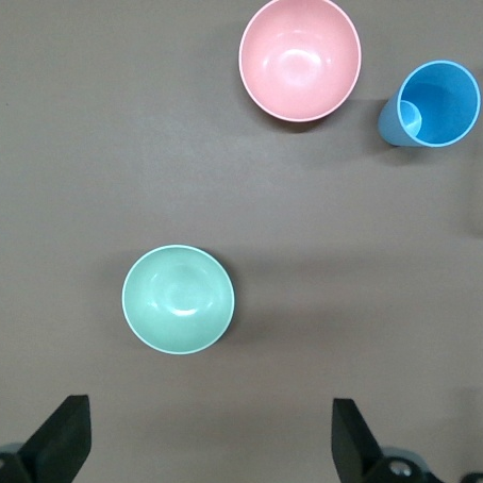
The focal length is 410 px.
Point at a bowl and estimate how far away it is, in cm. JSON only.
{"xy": [179, 295], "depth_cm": 54.6}
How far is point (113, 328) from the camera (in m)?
0.558
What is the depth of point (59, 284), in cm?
54.8
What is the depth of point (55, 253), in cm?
54.2
